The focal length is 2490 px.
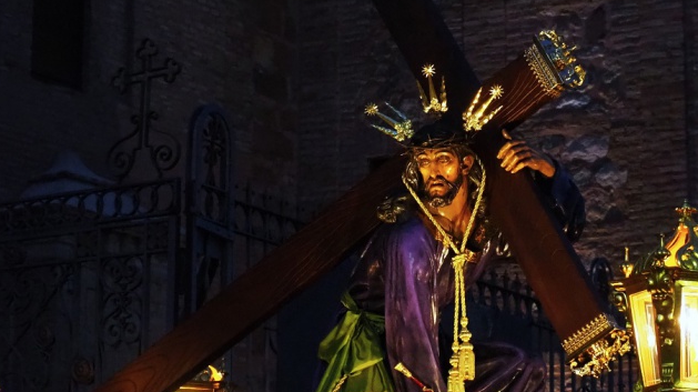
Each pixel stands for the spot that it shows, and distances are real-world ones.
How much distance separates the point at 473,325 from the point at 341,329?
5.84 m

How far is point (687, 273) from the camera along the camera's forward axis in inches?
341

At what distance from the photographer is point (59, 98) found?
19.1 metres

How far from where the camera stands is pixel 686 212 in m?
8.88

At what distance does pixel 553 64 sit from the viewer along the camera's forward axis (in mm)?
10066

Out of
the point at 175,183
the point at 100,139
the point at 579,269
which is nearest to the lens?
the point at 579,269

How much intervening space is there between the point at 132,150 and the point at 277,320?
7.00 ft

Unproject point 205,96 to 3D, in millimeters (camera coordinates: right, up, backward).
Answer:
(-1158, 808, -20209)

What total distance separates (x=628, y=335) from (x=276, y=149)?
11359 millimetres

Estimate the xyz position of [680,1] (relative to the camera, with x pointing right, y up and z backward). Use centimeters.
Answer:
(261, 152, -1950)

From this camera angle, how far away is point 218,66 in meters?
20.5

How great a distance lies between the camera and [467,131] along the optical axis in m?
10.1

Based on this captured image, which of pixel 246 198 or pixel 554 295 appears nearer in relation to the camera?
pixel 554 295

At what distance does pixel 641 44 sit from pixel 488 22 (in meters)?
1.34

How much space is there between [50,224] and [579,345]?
8.11 meters

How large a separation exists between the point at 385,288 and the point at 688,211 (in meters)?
1.64

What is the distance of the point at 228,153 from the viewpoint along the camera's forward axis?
16.5m

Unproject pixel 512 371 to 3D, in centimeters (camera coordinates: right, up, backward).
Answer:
(65, -70, -991)

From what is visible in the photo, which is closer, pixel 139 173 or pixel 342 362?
pixel 342 362

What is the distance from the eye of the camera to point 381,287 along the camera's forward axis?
10091 millimetres

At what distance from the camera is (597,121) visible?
19.6 meters

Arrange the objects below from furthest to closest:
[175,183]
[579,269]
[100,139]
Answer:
[100,139], [175,183], [579,269]
